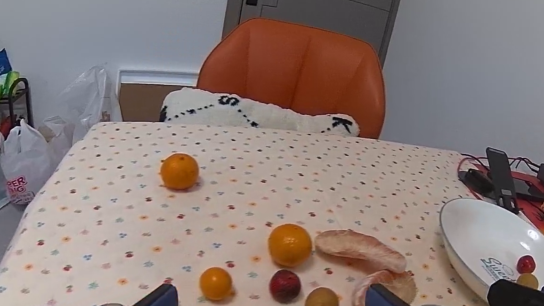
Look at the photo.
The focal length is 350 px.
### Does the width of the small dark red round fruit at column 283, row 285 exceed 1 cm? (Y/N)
Y

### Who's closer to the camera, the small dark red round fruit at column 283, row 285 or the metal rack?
the small dark red round fruit

